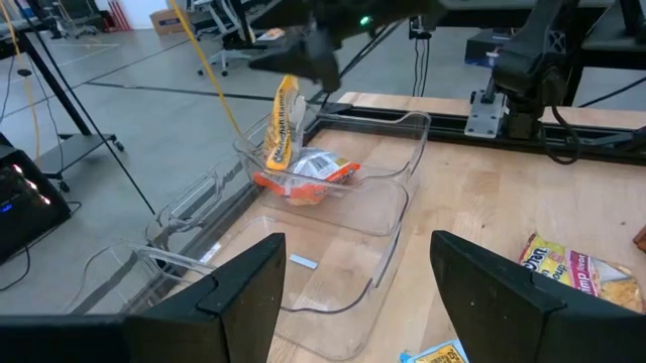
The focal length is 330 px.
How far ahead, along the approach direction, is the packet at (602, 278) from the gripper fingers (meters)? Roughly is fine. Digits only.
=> 0.16
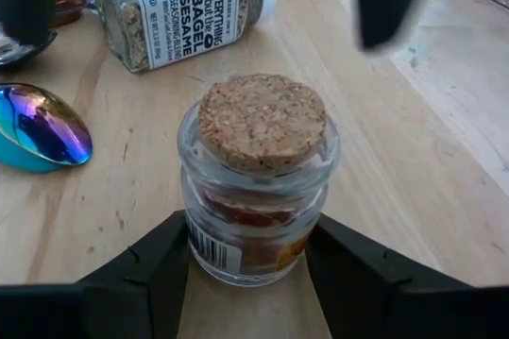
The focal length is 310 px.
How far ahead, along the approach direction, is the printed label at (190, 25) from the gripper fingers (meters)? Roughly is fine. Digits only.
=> 0.10
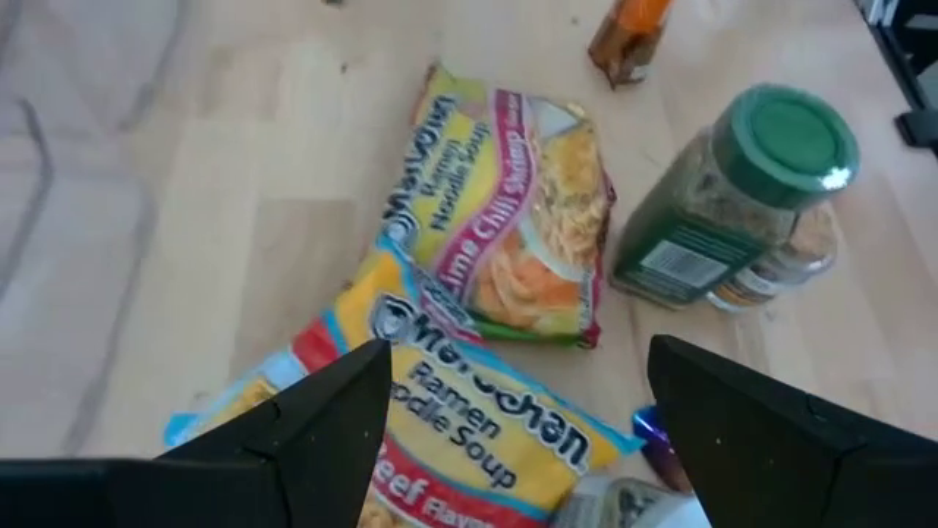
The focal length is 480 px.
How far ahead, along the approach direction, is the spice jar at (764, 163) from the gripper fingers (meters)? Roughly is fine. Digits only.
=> 0.06
